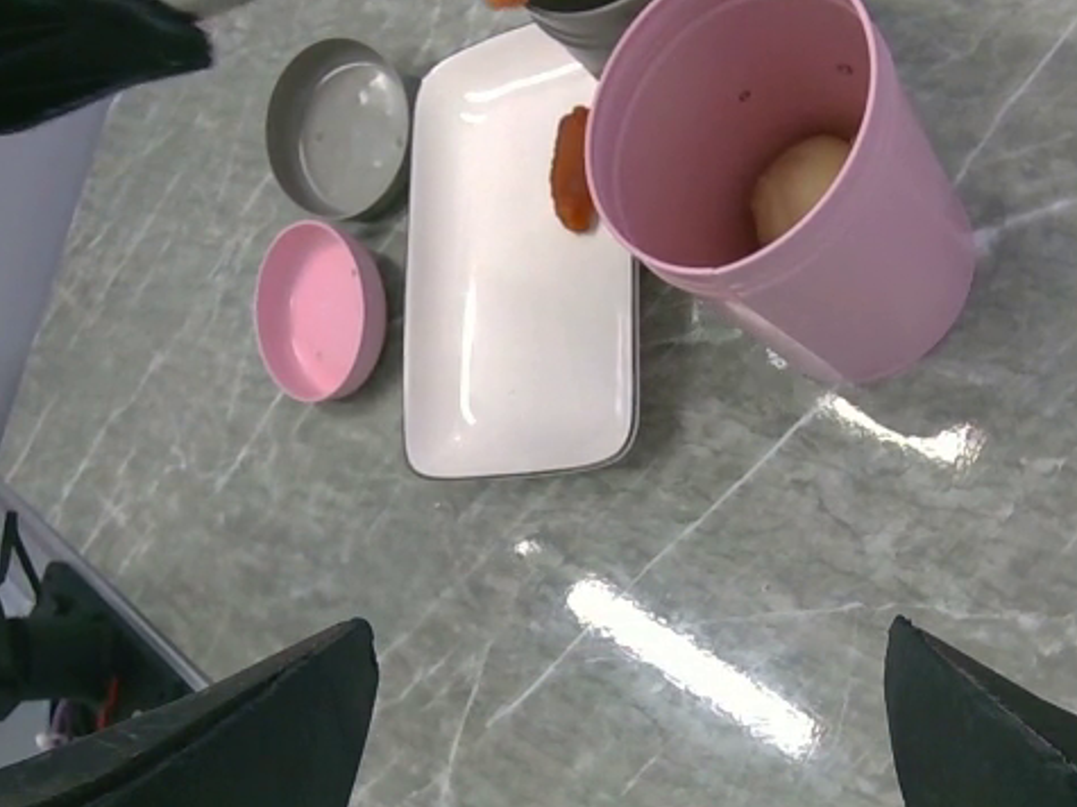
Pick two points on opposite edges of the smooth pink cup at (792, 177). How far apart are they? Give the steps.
True span ≈ 10.1 cm
Edge pixels: (633, 252), (915, 120)
Apparent span = √((915 - 633)² + (252 - 120)²) = 311 px
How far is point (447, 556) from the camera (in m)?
0.529
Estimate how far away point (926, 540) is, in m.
0.396
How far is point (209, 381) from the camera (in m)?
0.654
